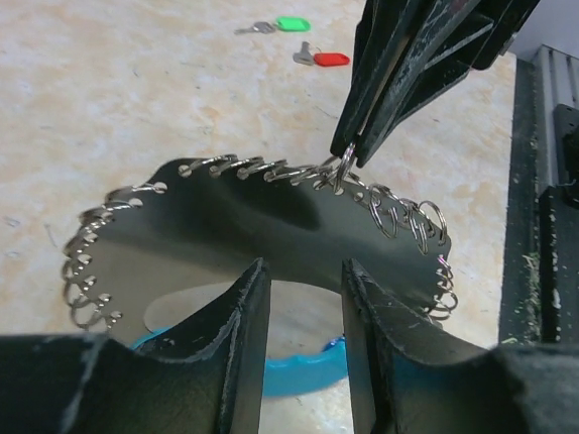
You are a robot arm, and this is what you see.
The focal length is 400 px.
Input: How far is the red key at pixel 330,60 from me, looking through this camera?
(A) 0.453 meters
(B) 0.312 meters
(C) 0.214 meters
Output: A
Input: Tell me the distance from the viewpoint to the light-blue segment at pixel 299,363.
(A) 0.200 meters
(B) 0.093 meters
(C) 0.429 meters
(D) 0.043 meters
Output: A
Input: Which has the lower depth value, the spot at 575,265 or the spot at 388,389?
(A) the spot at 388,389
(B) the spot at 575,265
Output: A
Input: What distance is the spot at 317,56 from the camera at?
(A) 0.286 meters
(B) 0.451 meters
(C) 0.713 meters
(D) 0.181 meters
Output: B
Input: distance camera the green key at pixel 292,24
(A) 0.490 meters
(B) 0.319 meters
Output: A
